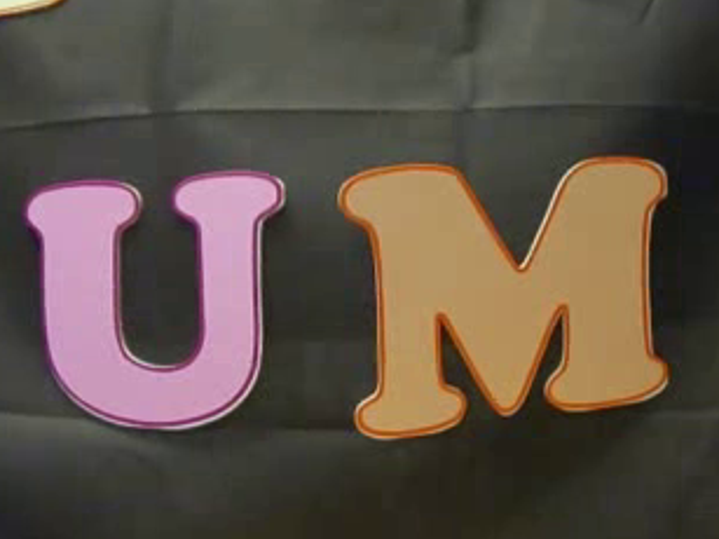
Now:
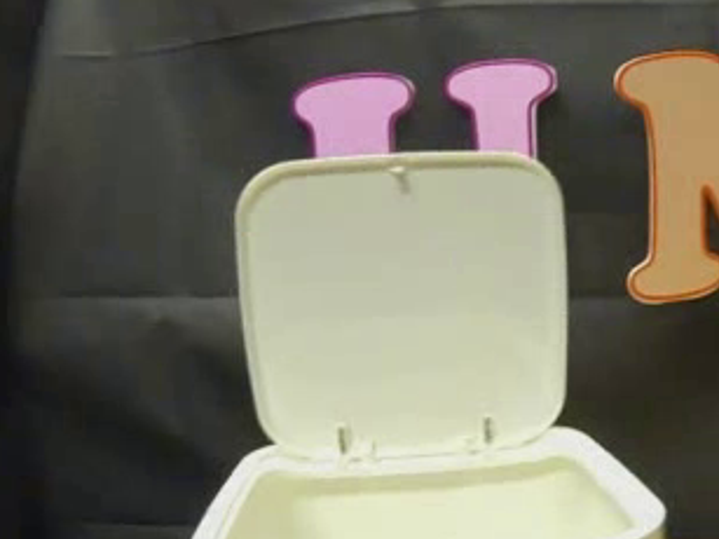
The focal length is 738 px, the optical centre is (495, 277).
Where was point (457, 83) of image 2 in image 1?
[184, 195]
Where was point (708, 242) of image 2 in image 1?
[444, 374]
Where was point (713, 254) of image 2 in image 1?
[450, 386]
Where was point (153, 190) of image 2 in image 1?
out of view
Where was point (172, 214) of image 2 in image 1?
out of view
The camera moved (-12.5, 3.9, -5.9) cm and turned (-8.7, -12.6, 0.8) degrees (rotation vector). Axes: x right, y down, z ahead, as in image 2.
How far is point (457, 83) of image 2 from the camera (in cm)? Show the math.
Match in image 1: (184, 195)
Lens distortion: too large to triangulate
Estimated depth ≈ 80.7 cm
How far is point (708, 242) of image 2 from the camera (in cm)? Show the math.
Match in image 1: (444, 374)
Lens distortion: too large to triangulate
Estimated depth ≈ 79.3 cm
